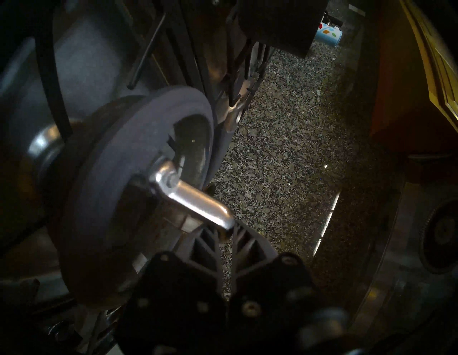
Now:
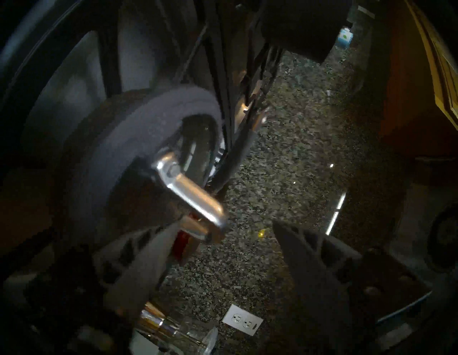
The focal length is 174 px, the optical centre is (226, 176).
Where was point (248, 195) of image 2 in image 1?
[237, 199]
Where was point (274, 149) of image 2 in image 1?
[263, 151]
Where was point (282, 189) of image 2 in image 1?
[272, 191]
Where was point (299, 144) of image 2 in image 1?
[288, 145]
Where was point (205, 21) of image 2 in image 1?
[163, 12]
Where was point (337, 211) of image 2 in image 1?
[331, 212]
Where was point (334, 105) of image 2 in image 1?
[324, 104]
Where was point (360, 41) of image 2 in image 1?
[350, 40]
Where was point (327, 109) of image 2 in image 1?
[317, 109]
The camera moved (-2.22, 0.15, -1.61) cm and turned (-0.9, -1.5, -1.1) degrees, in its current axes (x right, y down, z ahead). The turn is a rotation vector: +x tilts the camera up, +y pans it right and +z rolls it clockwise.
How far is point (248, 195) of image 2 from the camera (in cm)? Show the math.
Match in image 1: (237, 199)
Lens distortion: small
With the camera's turn undone = (237, 199) rotated by (0.9, 1.5, 1.1) degrees = (241, 197)
Parallax in x = 241 - 248 = -7 px, too small to triangulate
Estimated depth: about 55.2 cm
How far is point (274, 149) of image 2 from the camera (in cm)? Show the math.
Match in image 1: (263, 151)
Lens distortion: small
With the camera's turn undone = (263, 151) rotated by (0.9, 1.5, 1.1) degrees = (268, 149)
Parallax in x = 268 - 274 = -6 px, too small to triangulate
Estimated depth: about 57.3 cm
